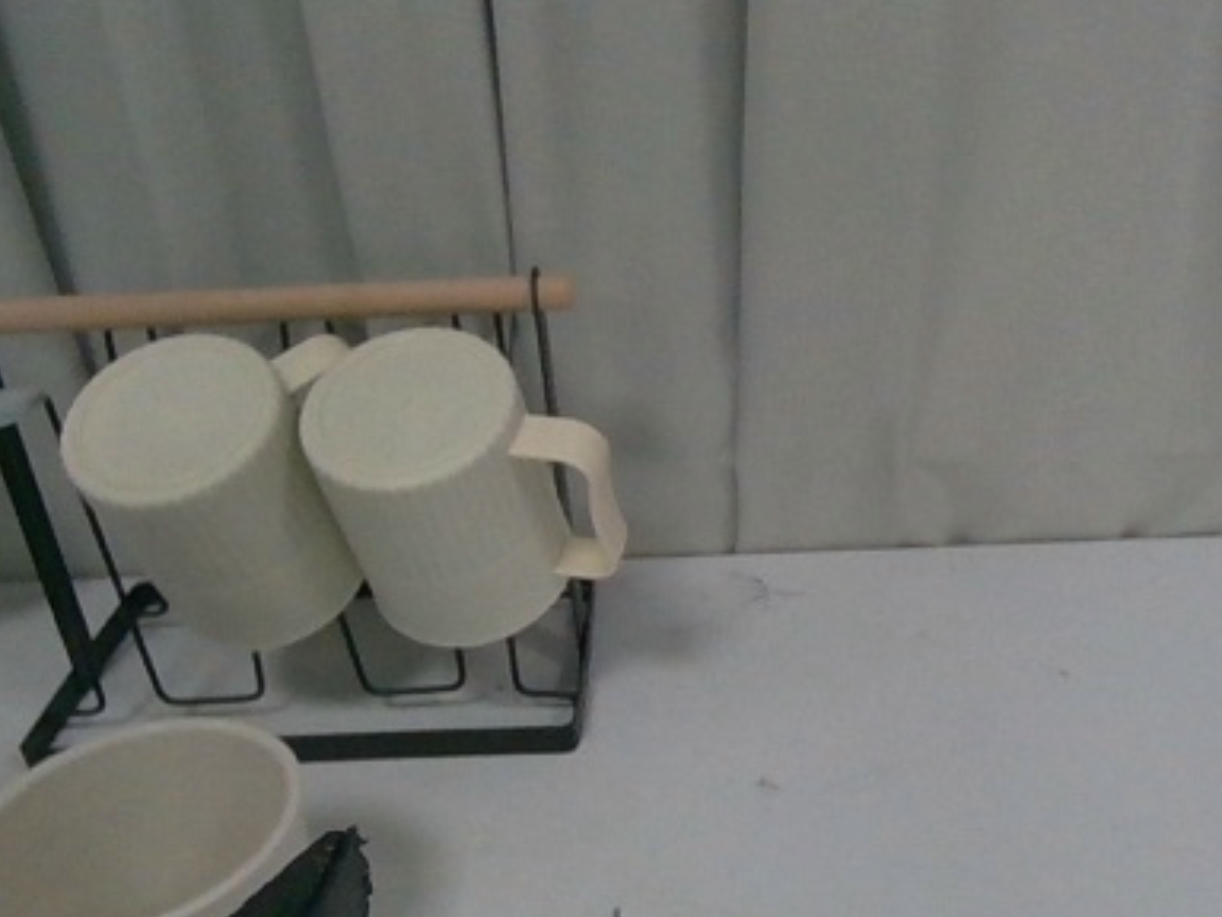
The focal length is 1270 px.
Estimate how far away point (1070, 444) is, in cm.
60.5
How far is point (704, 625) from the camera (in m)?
0.59
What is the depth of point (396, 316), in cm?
48.2
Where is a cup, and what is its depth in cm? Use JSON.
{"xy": [428, 450], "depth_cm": 41.3}
